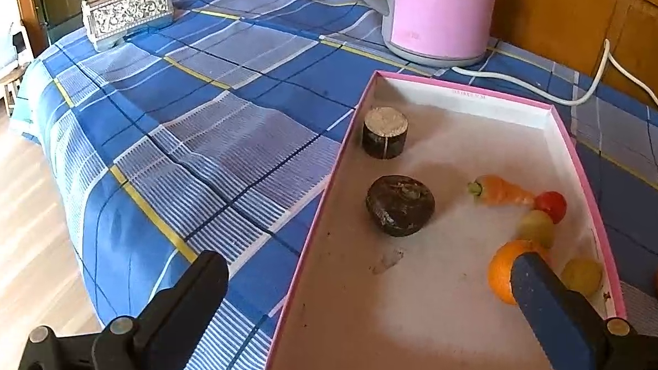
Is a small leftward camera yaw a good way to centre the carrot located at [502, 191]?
No.
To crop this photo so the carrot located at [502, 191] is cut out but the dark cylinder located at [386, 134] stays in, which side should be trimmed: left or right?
Right.
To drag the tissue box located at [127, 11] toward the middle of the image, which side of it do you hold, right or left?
Right.
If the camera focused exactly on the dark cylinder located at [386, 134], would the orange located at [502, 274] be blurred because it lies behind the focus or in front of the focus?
In front of the focus.
